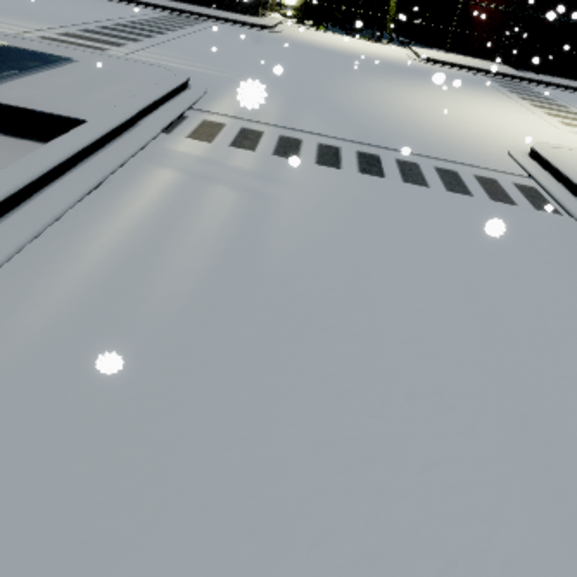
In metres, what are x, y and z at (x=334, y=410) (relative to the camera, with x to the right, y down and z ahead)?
(0.30, 0.79, 3.86)

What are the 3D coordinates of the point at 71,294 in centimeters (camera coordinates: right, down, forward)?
(-172, 3, 434)

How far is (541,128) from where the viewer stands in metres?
15.3

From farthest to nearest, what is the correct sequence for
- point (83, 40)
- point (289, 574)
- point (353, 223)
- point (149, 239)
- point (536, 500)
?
1. point (83, 40)
2. point (353, 223)
3. point (149, 239)
4. point (536, 500)
5. point (289, 574)

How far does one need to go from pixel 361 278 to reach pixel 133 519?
3.30 m

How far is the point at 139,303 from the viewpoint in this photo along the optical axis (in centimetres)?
445

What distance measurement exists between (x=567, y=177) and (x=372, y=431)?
26.3ft

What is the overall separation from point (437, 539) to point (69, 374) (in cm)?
238

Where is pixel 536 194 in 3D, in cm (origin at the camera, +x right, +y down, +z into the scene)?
(420, -165, 947)

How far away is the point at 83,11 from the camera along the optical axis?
19.8 metres

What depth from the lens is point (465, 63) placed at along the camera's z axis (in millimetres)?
26516

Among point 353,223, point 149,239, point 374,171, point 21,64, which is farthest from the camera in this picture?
point 21,64

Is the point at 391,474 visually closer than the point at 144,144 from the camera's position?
Yes

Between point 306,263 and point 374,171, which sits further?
point 374,171

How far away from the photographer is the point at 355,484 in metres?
3.38

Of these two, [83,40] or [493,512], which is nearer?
[493,512]

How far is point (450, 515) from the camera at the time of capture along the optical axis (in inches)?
131

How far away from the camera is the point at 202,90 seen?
445 inches

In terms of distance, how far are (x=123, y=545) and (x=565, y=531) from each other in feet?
8.06

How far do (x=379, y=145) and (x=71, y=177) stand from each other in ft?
22.3

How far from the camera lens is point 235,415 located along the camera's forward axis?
363 centimetres

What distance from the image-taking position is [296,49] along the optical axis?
2130cm

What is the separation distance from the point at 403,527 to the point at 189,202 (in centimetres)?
424
